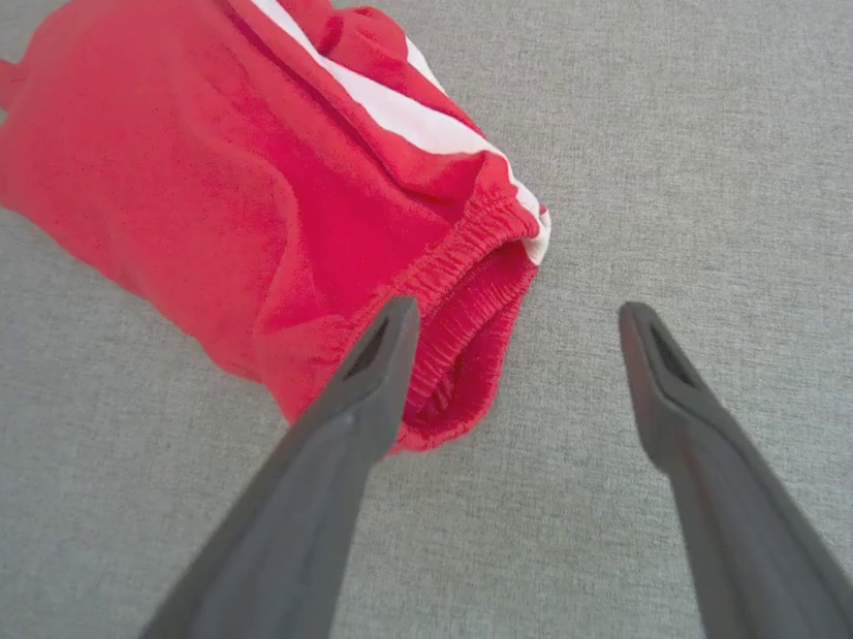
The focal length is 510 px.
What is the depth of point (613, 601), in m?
0.166
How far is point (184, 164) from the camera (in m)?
0.197
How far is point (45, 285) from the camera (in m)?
0.214
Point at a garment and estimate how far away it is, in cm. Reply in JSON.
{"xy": [239, 152], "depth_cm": 19.2}
